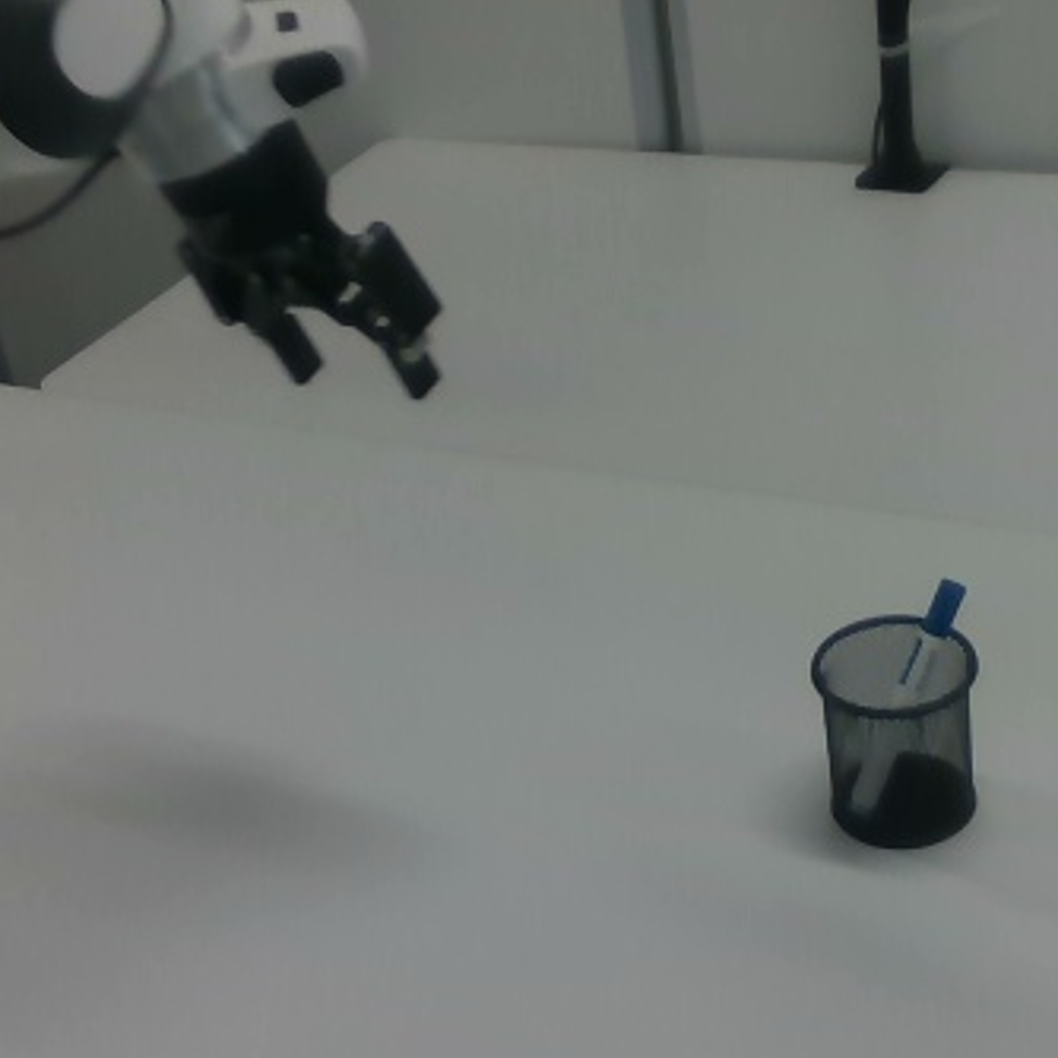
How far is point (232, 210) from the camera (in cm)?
93.6
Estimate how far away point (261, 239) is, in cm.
94.8
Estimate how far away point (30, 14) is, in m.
0.780
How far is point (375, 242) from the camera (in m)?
0.953
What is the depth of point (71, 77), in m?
0.793
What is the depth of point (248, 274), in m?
0.994
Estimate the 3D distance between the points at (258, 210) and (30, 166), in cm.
13.9
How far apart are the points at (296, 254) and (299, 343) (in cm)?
10.4
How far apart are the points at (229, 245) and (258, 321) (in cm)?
9.5
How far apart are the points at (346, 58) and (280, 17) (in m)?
0.044
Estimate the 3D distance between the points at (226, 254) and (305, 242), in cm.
4.0
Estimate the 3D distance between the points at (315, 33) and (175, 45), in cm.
6.7
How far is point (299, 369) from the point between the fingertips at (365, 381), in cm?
4.4
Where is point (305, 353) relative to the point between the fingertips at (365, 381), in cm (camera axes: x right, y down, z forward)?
-3.6, -1.8, 2.0
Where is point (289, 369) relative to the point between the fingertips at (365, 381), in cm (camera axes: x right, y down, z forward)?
-4.4, -0.8, 1.3
